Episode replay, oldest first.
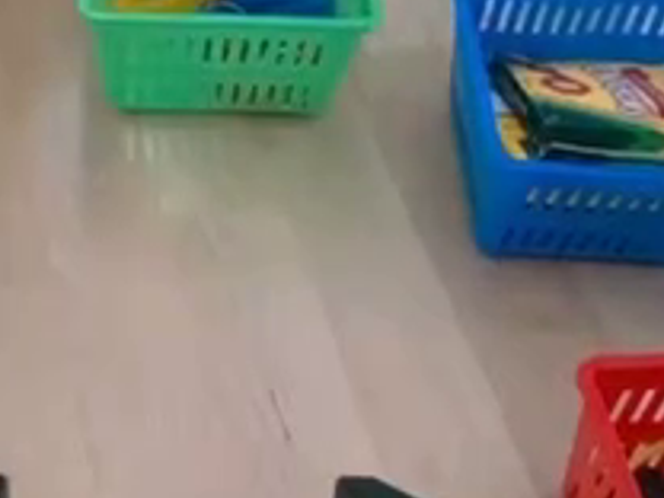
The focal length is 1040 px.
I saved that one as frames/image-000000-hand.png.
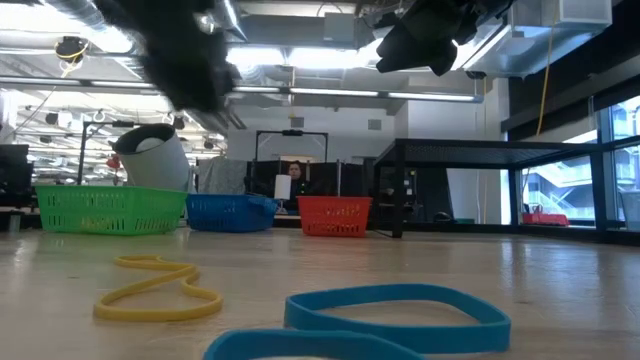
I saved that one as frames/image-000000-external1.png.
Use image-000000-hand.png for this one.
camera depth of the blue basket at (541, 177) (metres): 0.374
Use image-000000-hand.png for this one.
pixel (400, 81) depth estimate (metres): 0.475
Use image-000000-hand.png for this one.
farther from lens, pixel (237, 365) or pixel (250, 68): pixel (250, 68)
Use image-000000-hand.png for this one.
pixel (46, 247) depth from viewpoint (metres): 0.378
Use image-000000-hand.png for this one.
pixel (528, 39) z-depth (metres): 0.459
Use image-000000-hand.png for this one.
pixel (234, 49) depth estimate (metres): 0.409
